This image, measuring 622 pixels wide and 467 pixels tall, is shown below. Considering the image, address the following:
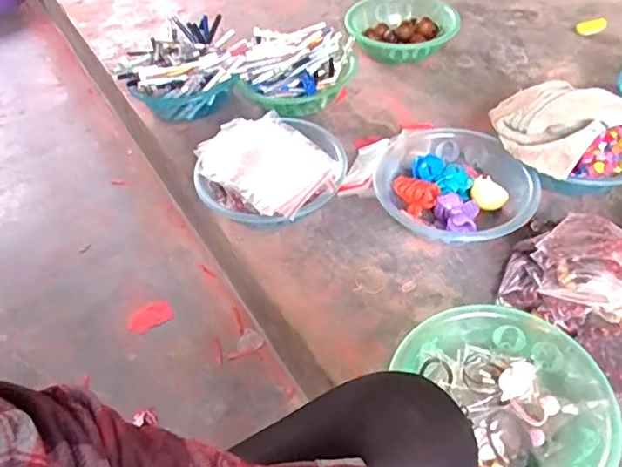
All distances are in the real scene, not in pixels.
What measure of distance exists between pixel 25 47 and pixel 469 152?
4.868ft

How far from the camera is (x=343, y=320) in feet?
2.45

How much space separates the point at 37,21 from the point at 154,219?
3.368 ft

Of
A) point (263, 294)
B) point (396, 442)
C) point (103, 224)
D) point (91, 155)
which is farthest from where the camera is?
point (91, 155)

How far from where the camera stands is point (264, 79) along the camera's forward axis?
1.00 meters

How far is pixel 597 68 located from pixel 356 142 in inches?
20.62

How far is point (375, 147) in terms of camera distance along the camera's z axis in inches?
36.20

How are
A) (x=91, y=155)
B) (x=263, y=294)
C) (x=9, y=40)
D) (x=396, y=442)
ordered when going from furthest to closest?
(x=9, y=40)
(x=91, y=155)
(x=263, y=294)
(x=396, y=442)

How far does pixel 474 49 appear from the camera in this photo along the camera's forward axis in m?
1.15

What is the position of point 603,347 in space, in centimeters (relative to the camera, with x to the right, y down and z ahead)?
(35.7, 13.9, 66.8)

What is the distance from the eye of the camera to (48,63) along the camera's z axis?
162.3 cm

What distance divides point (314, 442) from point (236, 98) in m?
0.78

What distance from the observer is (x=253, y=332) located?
37.84 inches

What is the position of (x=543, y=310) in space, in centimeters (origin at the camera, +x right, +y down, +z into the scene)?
(30.1, 10.0, 70.9)

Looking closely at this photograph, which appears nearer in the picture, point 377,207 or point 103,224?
point 377,207

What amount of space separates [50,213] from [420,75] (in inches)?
33.16

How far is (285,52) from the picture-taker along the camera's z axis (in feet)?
3.29

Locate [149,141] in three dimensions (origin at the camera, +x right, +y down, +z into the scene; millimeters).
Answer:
(-340, -193, 1149)

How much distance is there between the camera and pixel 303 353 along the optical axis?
29.90 inches

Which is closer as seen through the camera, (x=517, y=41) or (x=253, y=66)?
(x=253, y=66)

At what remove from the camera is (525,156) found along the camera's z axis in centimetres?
81.8

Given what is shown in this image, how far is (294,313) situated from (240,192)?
19.3cm
